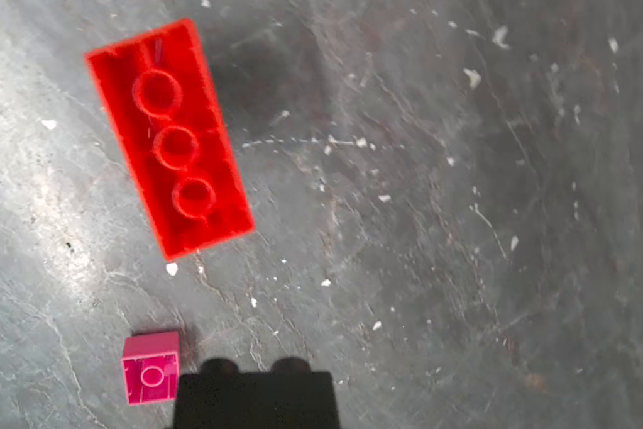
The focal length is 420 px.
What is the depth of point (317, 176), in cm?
24.4
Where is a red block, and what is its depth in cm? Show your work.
Position in the image: (153, 72)
Opposite edges: (126, 157), (223, 122)
Apparent size = sqrt((223 - 126)**2 + (157 - 122)**2) = 103 px
True size ~ 3.1 cm
Depth = focal length * true size / apparent size = 420 * 3.1 / 103 = 12.6 cm
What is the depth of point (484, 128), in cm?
25.1
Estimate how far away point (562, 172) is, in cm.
26.9
